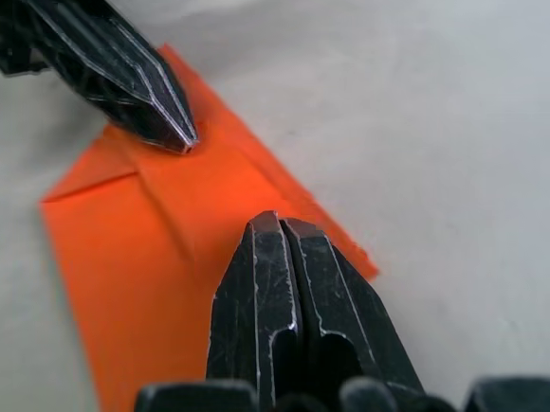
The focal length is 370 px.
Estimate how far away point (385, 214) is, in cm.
11.4
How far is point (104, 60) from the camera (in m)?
0.119
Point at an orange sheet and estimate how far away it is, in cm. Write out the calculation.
Pixel: (146, 222)
Endpoints: (81, 338), (273, 157)
Size in the image = √((273 − 81)² + (338 − 157)²) = 264 px
Actual size ≈ 7.9 cm
Depth = focal length × actual size / size in the image = 370 × 7.9 / 264 = 11.1 cm
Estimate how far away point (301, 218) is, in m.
0.111
